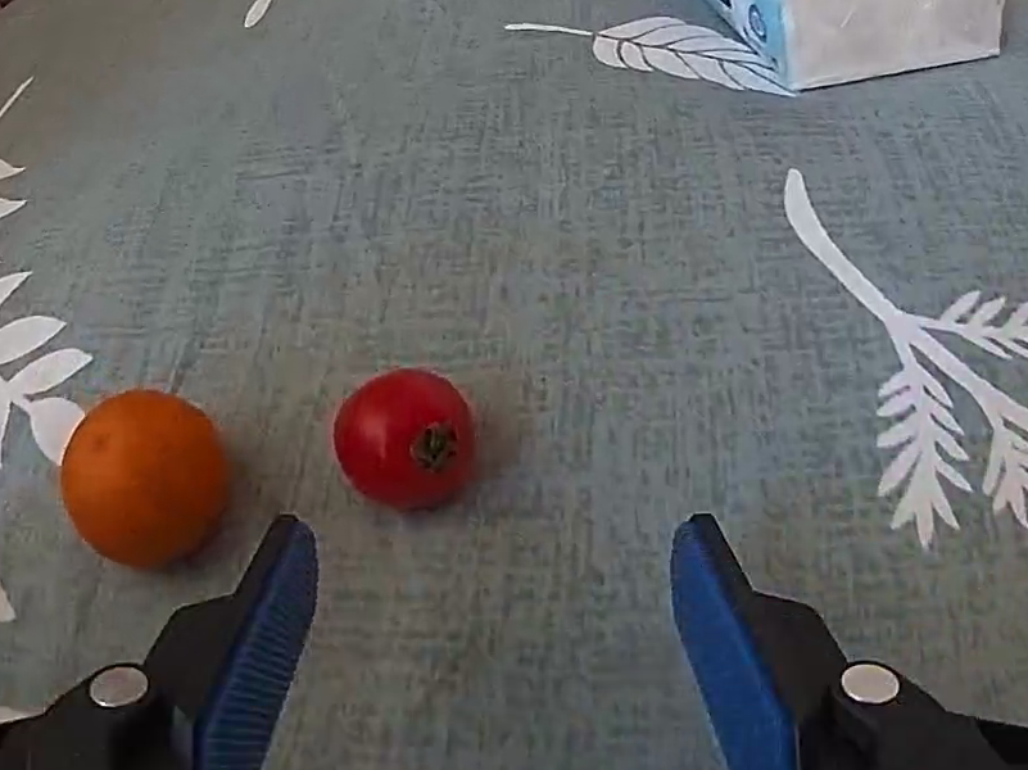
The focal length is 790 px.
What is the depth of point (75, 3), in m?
0.399
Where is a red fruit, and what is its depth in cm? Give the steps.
Position in the image: (406, 429)
Edges: (334, 439), (474, 439)
Apparent size = 474 − 334 = 140 px
Physical size ≈ 2.8 cm
Depth = focal length × physical size ÷ apparent size = 790 × 2.8 ÷ 140 = 15.8 cm
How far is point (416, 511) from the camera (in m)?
0.161
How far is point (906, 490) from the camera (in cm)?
14.0
